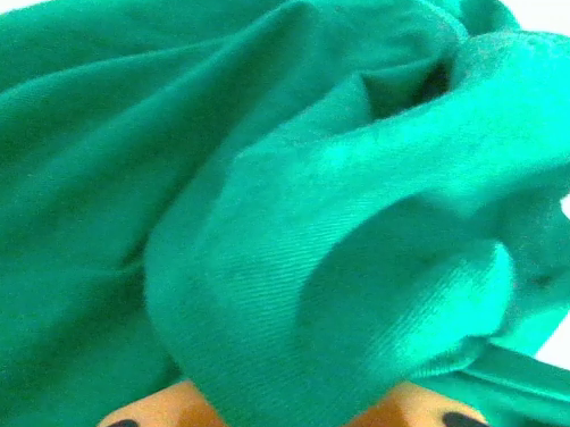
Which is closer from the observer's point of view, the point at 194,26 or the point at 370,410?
the point at 370,410

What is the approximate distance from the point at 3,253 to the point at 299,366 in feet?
0.331

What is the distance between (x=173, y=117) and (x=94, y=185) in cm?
3.1

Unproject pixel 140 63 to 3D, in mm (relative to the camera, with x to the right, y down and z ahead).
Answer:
(-46, -48, 140)

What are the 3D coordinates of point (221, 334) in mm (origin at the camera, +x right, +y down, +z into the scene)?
(-10, 19, 69)

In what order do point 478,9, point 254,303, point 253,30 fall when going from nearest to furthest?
point 254,303 → point 253,30 → point 478,9

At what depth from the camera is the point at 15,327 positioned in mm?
119

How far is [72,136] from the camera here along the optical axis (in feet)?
0.432

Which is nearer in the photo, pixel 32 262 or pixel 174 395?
pixel 174 395

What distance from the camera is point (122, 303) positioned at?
0.418ft

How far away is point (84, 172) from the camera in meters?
0.130

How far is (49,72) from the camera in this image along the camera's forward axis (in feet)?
0.460

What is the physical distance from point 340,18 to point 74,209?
10.5 centimetres

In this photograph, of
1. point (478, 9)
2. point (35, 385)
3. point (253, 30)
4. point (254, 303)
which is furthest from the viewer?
point (478, 9)

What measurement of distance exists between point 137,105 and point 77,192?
1.26 inches

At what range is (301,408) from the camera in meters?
0.062

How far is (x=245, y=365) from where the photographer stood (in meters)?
0.066

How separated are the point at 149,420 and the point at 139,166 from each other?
8.4 centimetres

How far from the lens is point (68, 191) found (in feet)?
0.424

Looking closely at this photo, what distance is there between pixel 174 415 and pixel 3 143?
0.096m

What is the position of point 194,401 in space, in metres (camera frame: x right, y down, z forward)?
(-0.015, 0.031, 0.073)

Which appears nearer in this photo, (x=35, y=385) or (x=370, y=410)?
(x=370, y=410)

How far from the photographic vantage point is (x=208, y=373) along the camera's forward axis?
68mm
